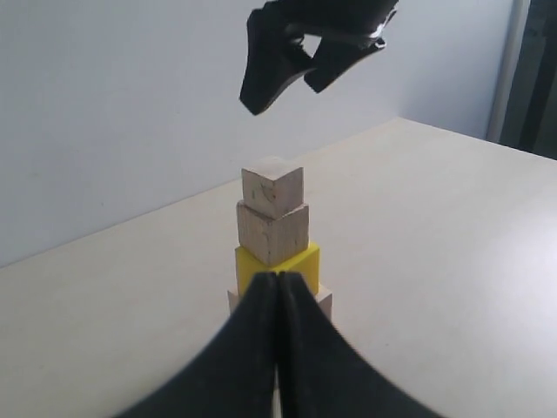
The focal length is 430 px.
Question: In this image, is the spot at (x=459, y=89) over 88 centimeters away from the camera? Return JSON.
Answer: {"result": true}

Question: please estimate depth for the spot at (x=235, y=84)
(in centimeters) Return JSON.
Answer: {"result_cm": 77.7}

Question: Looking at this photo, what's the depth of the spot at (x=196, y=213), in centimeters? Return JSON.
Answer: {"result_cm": 74.8}

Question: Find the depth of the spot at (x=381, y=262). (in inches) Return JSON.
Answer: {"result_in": 24.2}

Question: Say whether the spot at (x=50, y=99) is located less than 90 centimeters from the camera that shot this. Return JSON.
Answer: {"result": true}

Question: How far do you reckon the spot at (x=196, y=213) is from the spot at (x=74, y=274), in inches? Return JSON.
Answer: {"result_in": 8.4}

